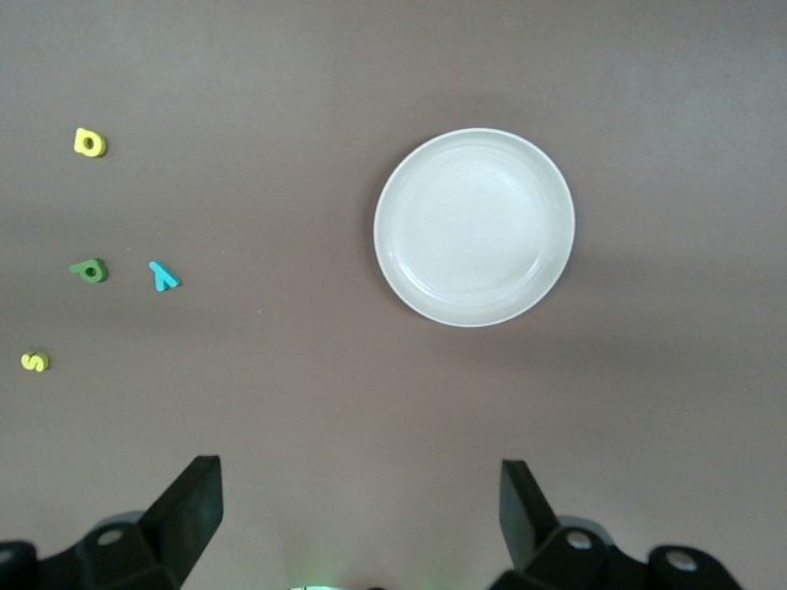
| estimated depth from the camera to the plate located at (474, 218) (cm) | 48.4 |
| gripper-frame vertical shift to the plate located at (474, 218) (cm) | 10.2 up |
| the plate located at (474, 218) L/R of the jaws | right |
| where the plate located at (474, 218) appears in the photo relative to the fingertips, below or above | above |
